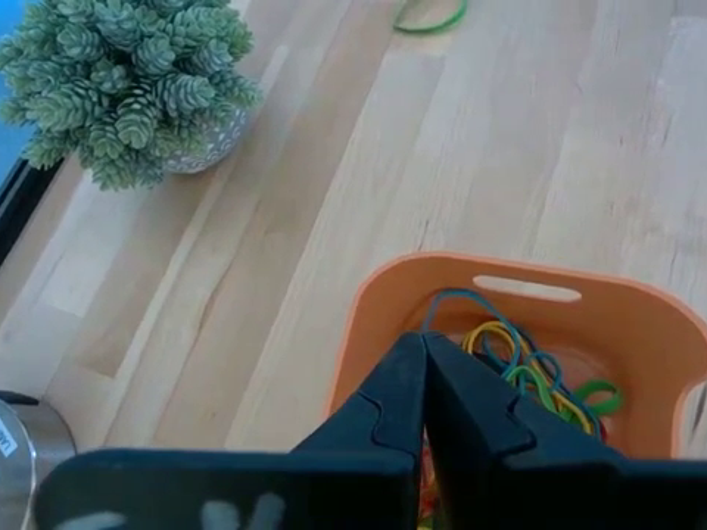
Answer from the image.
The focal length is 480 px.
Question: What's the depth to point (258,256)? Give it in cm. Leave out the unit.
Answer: 32.4

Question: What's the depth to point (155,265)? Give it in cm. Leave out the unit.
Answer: 34.1

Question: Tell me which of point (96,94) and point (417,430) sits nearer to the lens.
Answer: point (417,430)

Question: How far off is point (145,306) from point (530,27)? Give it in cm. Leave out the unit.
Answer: 33.8

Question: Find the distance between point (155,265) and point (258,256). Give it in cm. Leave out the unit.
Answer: 7.9

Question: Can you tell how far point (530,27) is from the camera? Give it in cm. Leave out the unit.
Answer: 34.2

